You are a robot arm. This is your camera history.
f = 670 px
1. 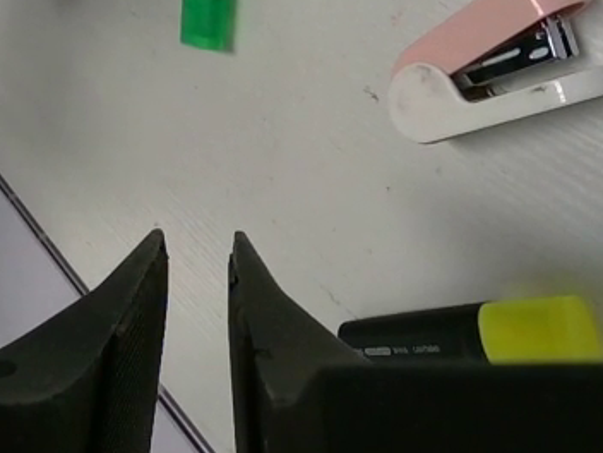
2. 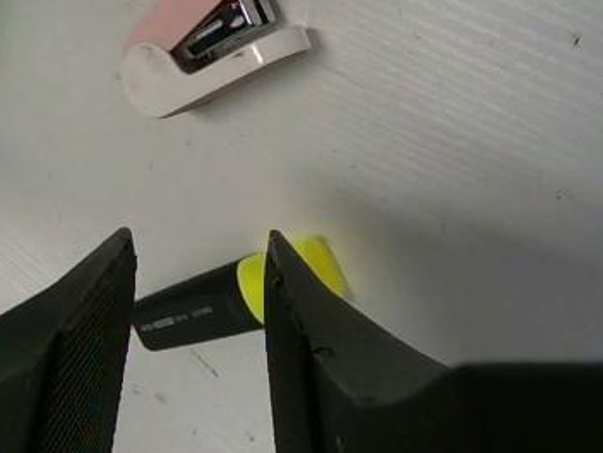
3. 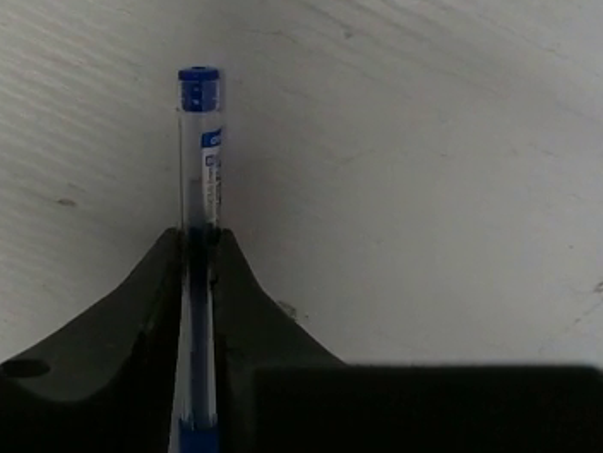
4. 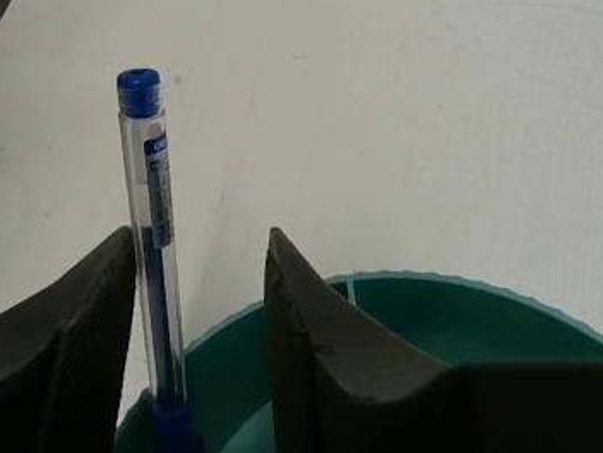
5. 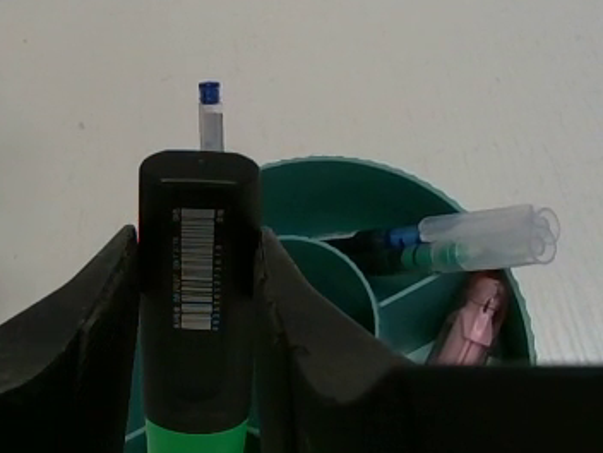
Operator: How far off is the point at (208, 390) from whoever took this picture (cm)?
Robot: 15.9cm
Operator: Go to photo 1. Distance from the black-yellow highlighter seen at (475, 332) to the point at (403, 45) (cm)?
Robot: 10.5cm
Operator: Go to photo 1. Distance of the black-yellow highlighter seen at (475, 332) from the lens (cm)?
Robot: 24.2cm
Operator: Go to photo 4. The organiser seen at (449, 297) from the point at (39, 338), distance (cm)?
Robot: 11.2cm
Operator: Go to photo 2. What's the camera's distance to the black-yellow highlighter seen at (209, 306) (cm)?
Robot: 26.0cm
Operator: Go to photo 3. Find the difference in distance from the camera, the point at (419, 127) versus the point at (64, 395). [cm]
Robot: 8.2cm
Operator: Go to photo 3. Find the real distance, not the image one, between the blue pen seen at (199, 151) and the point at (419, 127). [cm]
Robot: 4.6cm
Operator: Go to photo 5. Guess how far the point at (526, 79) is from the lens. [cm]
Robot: 36.3cm
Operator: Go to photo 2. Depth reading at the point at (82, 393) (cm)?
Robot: 9.5cm
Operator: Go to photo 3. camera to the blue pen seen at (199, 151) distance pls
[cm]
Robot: 13.6cm
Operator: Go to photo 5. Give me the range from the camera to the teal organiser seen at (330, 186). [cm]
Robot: 27.3cm
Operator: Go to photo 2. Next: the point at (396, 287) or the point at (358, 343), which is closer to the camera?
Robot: the point at (358, 343)
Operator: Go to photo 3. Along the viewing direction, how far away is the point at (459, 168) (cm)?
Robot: 14.8cm
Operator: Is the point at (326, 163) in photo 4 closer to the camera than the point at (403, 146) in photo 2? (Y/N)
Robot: N
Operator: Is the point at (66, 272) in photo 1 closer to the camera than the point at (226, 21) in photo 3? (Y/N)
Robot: N
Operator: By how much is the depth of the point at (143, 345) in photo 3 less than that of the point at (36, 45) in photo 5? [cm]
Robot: 37.9cm
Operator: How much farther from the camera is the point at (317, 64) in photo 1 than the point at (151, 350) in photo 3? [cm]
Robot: 17.7cm
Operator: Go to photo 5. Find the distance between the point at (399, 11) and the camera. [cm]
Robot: 40.2cm
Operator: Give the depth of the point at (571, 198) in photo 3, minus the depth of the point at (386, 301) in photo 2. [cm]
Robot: -8.5cm
